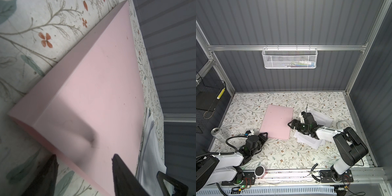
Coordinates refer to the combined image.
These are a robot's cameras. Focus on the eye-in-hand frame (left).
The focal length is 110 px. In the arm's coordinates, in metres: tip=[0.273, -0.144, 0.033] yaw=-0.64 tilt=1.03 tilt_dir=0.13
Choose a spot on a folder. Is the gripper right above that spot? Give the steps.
Folder: at (97, 84)
Where the gripper would land: (78, 160)
Gap right in the picture ≈ 0.024 m
Gap up in the picture ≈ 0.069 m
Picture right, in the arm's axes = (cos(yaw), sin(yaw)) = (cos(-0.64), sin(-0.64)) = (0.802, -0.597)
Picture up, in the arm's axes = (-sin(yaw), cos(yaw)) = (0.597, 0.802)
Move = gap right · picture right + gap up · picture up = 0.024 · (0.802, -0.597) + 0.069 · (0.597, 0.802) = (0.060, 0.041) m
Goal = tip + move = (0.273, -0.144) + (0.060, 0.041) = (0.333, -0.103) m
Distance to move = √(0.060² + 0.041²) = 0.073 m
Lined up (within 0.02 m)? 0.073 ≥ 0.02, so no
